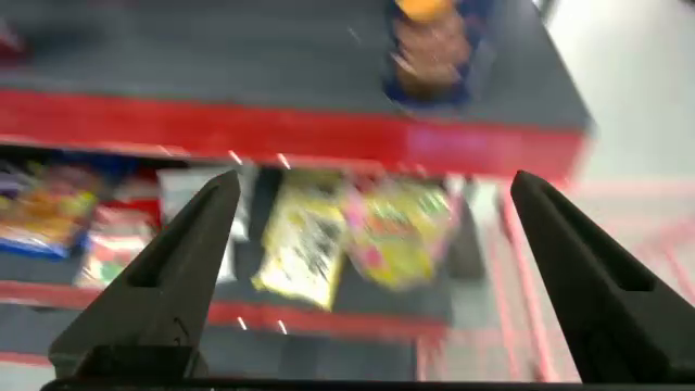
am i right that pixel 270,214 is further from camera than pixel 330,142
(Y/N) Y
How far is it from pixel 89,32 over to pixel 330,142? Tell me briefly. Best guess: 25.8 cm.
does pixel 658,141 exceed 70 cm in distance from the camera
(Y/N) Y
